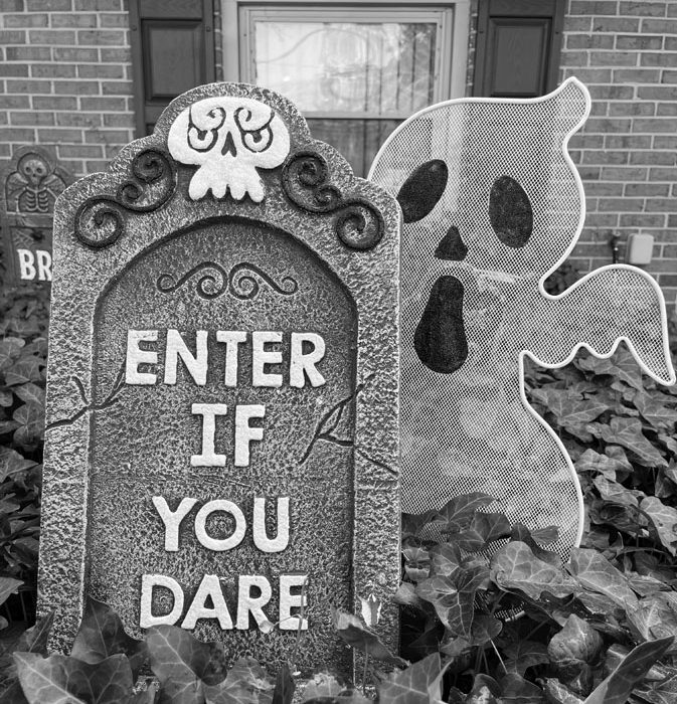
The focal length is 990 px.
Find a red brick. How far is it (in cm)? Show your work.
Location: (51, 37)
Endpoints: (28, 36), (74, 37)
Size in the image = √((74 − 28)² + (37 − 36)²) = 46 px
Actual size ≈ 18.8 cm
Distance = focal length × actual size ÷ size in the image = 990 × 18.8 ÷ 46 = 404.6 cm
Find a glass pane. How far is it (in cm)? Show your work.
Location: (348, 64)
Endpoints: (254, 58), (433, 70)
Size in the image = √((433 − 254)² + (70 − 58)²) = 179 px
Actual size ≈ 78.3 cm
Distance = focal length × actual size ÷ size in the image = 990 × 78.3 ÷ 179 = 433.1 cm
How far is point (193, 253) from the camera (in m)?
2.05
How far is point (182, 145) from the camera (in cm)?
200.5
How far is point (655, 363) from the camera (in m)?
2.27
